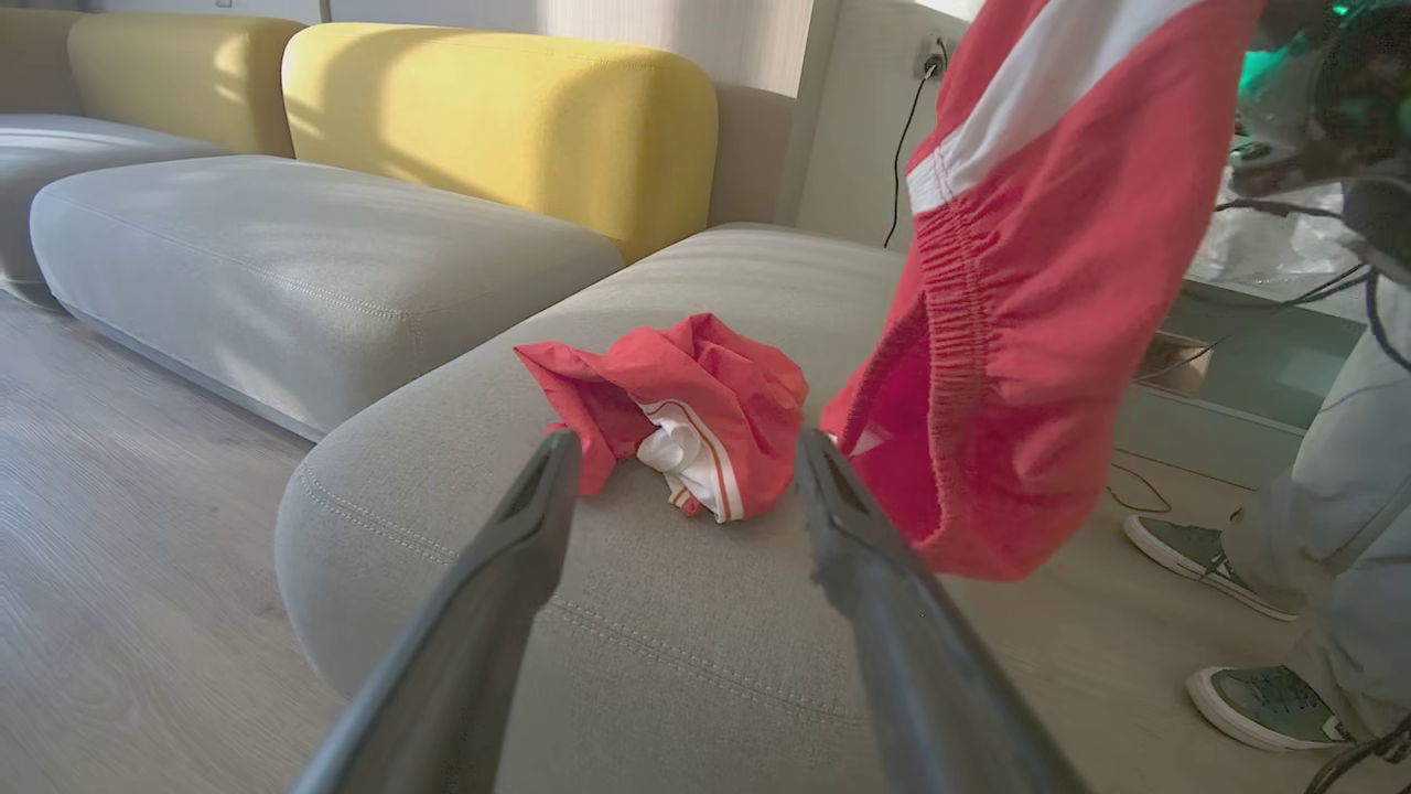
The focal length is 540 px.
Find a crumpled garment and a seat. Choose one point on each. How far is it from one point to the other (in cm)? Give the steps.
Crumpled garment: at (707, 385), depth ≈ 35.7 cm
Seat: at (661, 617), depth ≈ 33.5 cm
Gap in the image plane ≈ 14.6 cm
Depth gap = 35.7 − 33.5 = 2.2 cm
Straight-line distance = √(gap in the image plane² + depth gap²) = √(14.6² + 2.2²) = 14.8 cm
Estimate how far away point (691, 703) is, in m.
0.31
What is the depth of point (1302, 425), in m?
1.09
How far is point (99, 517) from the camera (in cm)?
73.7
